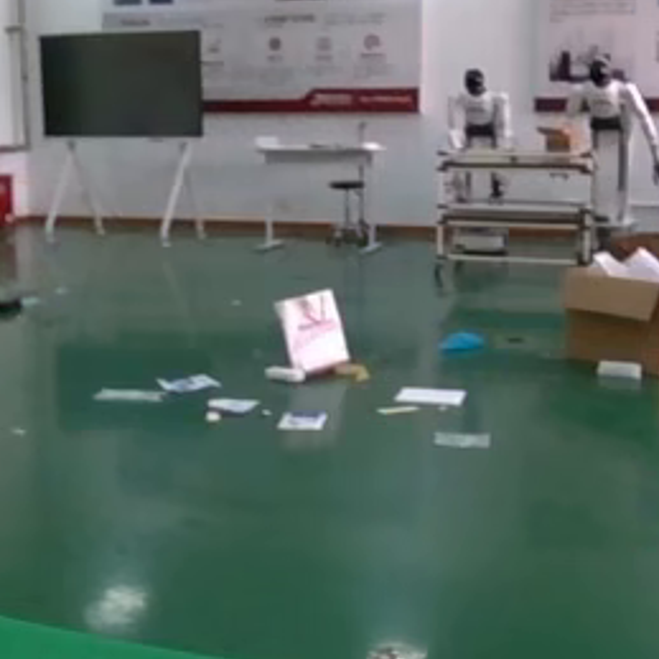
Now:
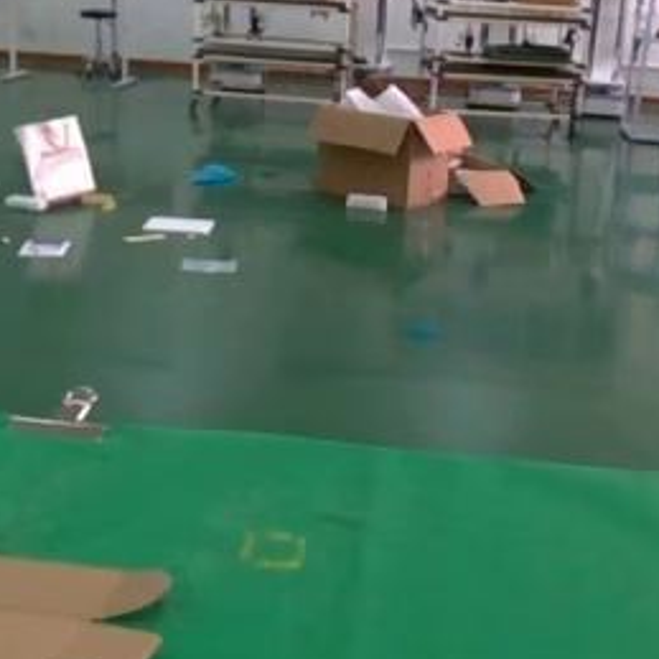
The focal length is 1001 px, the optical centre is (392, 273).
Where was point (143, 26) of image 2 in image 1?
[388, 194]
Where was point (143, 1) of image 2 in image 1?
[389, 170]
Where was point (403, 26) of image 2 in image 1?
[645, 183]
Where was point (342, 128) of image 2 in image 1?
[591, 294]
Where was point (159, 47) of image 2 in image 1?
[403, 212]
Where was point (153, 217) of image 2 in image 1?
[406, 388]
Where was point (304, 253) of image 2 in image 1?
[556, 424]
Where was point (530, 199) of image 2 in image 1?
out of view
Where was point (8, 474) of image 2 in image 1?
out of view
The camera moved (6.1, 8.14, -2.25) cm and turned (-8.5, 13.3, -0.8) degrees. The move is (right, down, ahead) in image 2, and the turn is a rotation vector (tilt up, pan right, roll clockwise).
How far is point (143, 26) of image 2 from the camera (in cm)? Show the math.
In image 1: (388, 194)
Lens distortion: small
With the camera's turn undone = (388, 194) rotated by (8.5, -13.3, 0.8) degrees = (150, 35)
Shift in y = 35 − 26 = 9 px, too small to triangulate
Depth by eye ≈ 713.4 cm
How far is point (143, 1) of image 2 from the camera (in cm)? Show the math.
In image 1: (389, 170)
Lens distortion: small
With the camera's turn undone = (389, 170) rotated by (8.5, -13.3, 0.8) degrees = (151, 9)
Shift in x = 151 − 143 = 8 px, too small to triangulate
Depth by eye ≈ 708.6 cm
